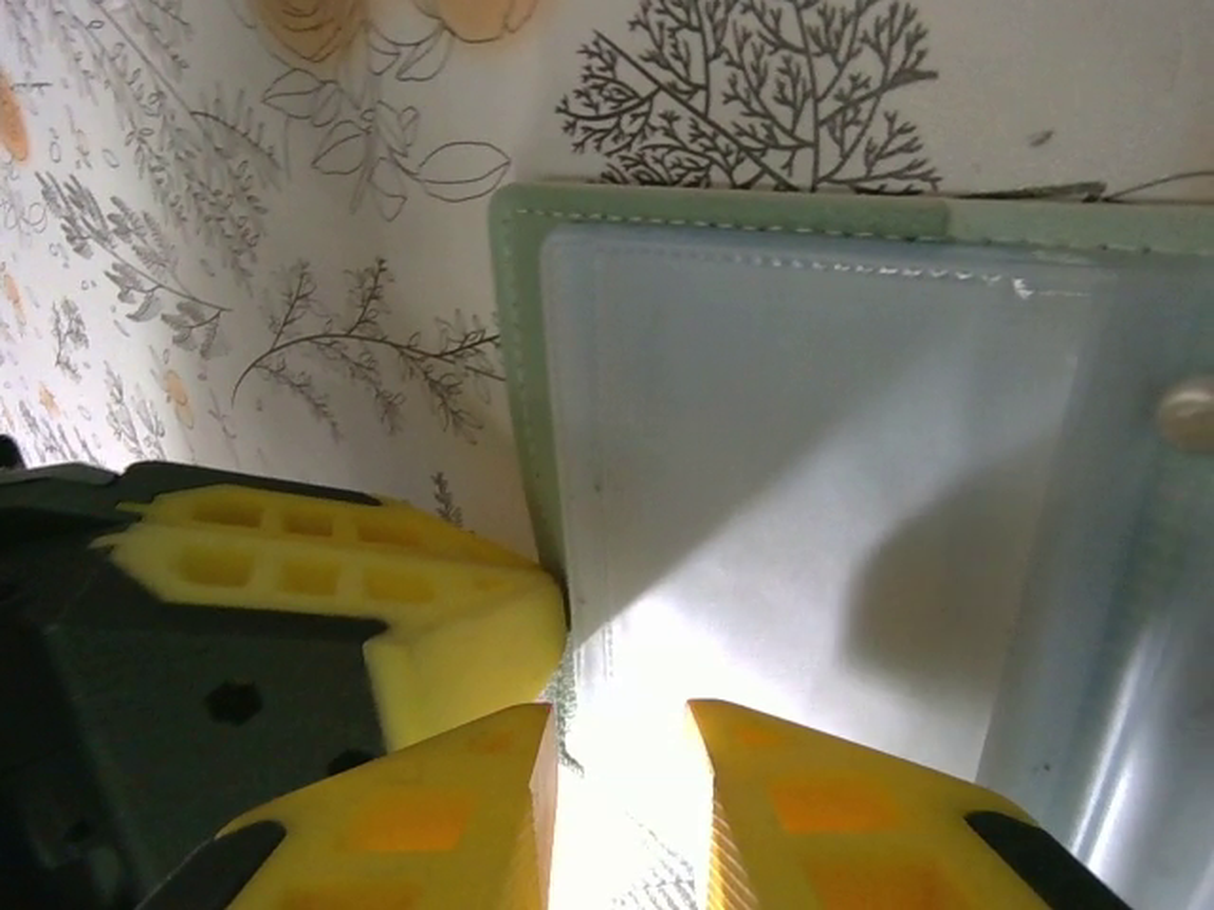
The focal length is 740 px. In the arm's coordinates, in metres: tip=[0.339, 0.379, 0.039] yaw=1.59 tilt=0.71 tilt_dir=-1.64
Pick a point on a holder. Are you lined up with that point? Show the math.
Holder: pixel (797, 438)
Where the gripper would land, going straight down: (712, 655)
Error right in the image ~ 0.012 m
Error up in the image ~ 0.037 m
Image right, in the arm's axes = (cos(yaw), sin(yaw)) = (cos(1.59), sin(1.59)) = (-0.019, 1.000)
Image up, in the arm's axes = (-sin(yaw), cos(yaw)) = (-1.000, -0.019)
Move = error right * image right + error up * image up = 0.012 * (-0.019, 1.000) + 0.037 * (-1.000, -0.019) = (-0.037, 0.011) m
New position = tip + move = (0.339, 0.379) + (-0.037, 0.011) = (0.302, 0.390) m
Distance to move = sqrt((-0.037)**2 + 0.011**2) = 0.039 m
Lined up (within 0.02 m)? 0.039 >= 0.02, so no
